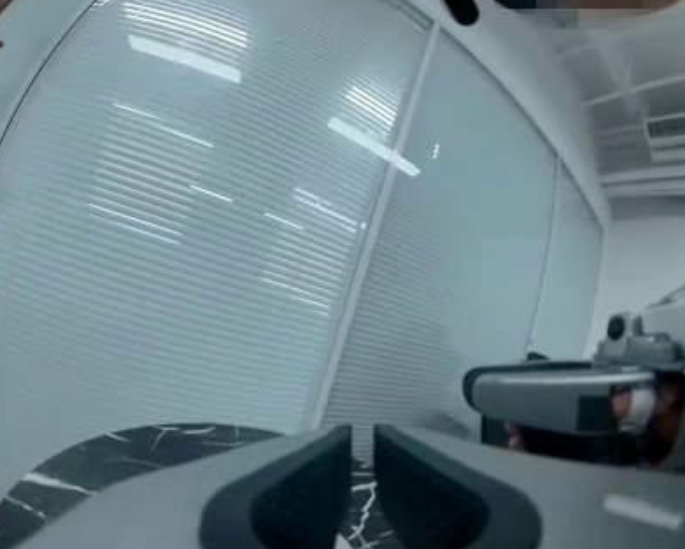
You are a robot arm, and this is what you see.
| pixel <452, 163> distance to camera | 91.6cm. |
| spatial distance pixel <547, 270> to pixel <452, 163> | 106.7cm. |
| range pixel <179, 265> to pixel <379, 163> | 59.1cm. |
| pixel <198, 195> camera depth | 54.6cm. |
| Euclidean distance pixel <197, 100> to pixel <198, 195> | 23.0cm. |
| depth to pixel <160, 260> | 52.2cm. |
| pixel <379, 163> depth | 74.3cm. |
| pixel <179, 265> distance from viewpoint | 54.1cm. |
